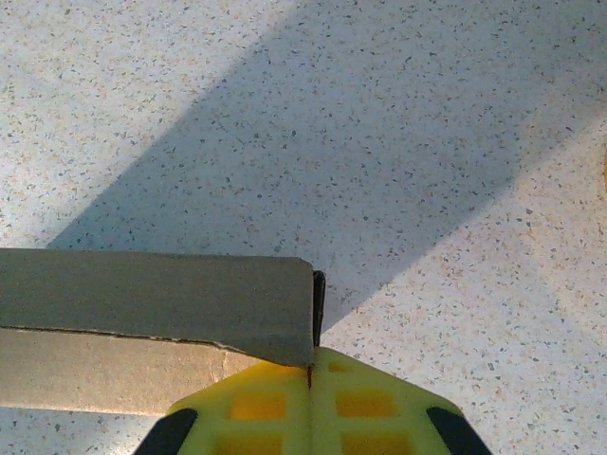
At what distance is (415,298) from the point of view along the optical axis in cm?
24.0

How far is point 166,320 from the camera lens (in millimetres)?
88

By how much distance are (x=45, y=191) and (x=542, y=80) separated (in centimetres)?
36.8

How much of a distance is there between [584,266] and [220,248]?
241 millimetres

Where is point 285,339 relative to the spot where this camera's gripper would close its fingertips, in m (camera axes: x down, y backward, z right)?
(-0.010, 0.008, -0.006)

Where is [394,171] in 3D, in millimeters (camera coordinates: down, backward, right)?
(-42, -258, 62)

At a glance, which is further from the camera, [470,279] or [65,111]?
[65,111]

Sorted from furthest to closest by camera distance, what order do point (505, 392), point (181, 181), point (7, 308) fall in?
point (181, 181) → point (505, 392) → point (7, 308)

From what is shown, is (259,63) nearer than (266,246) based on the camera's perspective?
No

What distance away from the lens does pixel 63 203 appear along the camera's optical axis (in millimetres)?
262

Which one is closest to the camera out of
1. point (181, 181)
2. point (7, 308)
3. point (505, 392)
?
point (7, 308)

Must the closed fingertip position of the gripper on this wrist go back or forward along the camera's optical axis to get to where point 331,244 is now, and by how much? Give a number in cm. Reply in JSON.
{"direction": "forward", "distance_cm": 15.6}

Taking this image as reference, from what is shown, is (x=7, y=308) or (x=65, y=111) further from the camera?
(x=65, y=111)

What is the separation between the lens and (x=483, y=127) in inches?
10.31

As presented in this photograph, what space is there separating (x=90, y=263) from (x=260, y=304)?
5.7 cm

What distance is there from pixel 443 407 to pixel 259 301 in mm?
52

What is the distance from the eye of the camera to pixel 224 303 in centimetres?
9.7

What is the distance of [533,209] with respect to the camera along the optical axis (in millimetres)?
249

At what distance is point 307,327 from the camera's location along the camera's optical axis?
90mm

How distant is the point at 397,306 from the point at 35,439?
0.243 m

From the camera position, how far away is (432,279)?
0.795 ft

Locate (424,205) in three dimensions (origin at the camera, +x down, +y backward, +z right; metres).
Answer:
(-0.018, -0.252, 0.081)

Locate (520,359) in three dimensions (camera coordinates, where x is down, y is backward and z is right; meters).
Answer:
(0.081, -0.231, 0.135)

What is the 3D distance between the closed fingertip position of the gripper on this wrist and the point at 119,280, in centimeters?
5.9

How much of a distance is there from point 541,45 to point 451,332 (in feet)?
0.726

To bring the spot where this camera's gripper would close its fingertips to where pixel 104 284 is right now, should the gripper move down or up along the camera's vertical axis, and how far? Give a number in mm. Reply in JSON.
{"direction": "up", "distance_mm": 20}

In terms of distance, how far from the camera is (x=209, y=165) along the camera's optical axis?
10.38 inches
